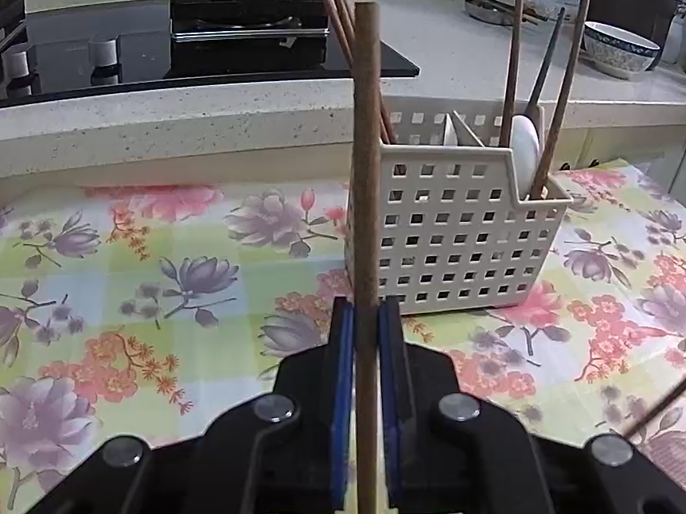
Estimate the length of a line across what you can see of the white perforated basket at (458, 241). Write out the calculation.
Actual span ≈ 15.7 cm
Edges: (472, 308), (475, 103)
Span in the image = √((475 - 472)² + (308 - 103)²) = 205 px
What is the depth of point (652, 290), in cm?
41.7
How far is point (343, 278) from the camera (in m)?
0.395
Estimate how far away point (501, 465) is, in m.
0.062
